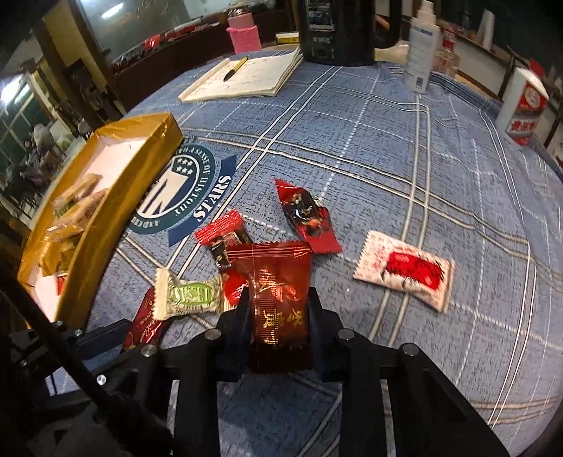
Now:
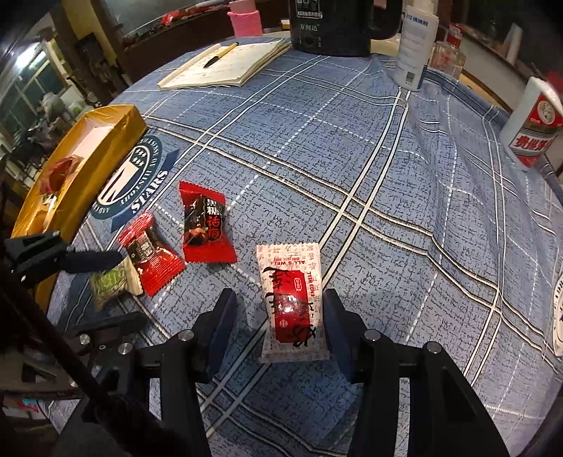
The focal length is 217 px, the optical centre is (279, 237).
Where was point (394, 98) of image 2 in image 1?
[415, 104]
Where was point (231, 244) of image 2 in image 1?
[334, 236]
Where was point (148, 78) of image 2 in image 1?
[156, 95]
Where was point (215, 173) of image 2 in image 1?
[290, 174]
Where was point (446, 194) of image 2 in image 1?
[476, 178]
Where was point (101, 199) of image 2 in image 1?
[143, 213]
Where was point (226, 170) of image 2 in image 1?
[300, 171]
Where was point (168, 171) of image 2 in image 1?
[231, 176]
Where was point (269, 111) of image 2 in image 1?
[316, 117]
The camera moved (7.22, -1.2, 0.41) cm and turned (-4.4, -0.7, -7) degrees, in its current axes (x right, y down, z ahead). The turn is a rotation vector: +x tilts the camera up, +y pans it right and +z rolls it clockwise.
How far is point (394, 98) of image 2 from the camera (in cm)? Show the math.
Match in image 1: (415, 104)
Lens distortion: too large to triangulate
Depth by eye ~ 19.5 cm
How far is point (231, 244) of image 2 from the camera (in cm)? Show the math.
Match in image 1: (334, 236)
Lens distortion: small
Corrected for the turn = (334, 236) rotated by (4.4, 0.7, 7) degrees = (338, 226)
Disparity in x = 338 - 231 = 107 px
Pixels from centre = 338 - 279 = 59 px
Depth = (focal length * move right - pixels from centre * move ahead) / disparity = (217 * 7.22 - 59 * 0.41) / 107 = (1566.74 - 24.19) / 107 = 1542.55 / 107 = 14.4 cm
